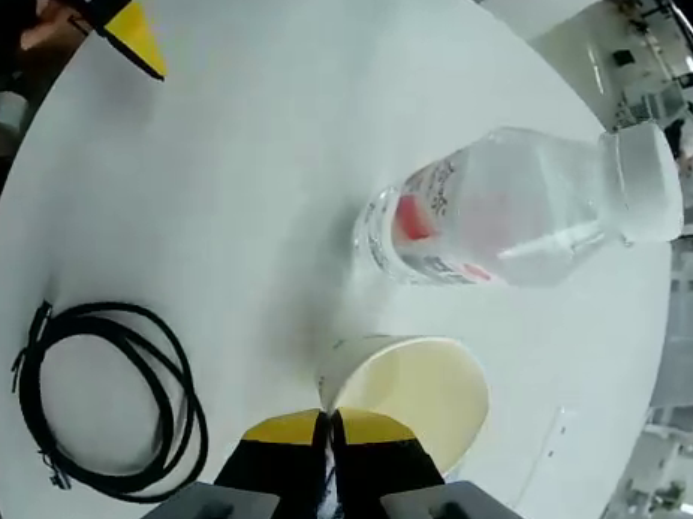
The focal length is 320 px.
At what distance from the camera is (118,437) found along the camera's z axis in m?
0.142

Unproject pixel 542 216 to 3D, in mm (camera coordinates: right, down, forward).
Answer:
(61, -14, 85)

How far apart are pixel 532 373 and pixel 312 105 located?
12.27 inches

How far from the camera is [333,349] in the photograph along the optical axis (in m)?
0.192

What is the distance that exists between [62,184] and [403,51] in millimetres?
283

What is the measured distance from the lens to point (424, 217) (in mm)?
122

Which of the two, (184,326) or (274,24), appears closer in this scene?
(184,326)

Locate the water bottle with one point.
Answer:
[520, 211]

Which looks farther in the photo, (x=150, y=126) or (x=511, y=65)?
(x=511, y=65)

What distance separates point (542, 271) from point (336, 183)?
0.141m

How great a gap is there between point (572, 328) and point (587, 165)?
1.043 ft

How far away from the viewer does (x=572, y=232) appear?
3.19 inches

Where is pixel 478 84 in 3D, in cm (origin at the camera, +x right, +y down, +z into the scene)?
(13.2, -17.3, 26.1)

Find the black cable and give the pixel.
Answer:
(108,398)

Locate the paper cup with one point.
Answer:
(412, 395)

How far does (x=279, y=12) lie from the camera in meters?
0.195

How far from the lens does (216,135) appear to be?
0.177 meters

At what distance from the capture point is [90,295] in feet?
0.475

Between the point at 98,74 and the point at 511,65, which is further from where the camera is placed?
the point at 511,65

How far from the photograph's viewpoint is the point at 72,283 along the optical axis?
0.460ft
